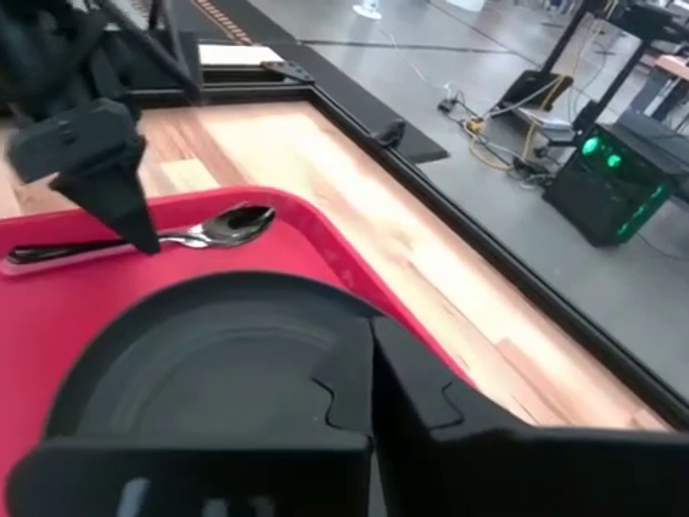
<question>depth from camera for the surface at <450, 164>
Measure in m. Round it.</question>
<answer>2.67 meters.</answer>
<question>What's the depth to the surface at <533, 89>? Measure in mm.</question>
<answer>3421 millimeters.</answer>
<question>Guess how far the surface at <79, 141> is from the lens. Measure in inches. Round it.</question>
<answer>8 inches.</answer>
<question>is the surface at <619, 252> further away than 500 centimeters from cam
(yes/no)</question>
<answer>No.</answer>
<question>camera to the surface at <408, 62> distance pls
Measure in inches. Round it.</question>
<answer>149 inches.</answer>
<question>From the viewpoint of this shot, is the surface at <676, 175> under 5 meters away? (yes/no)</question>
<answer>Yes.</answer>
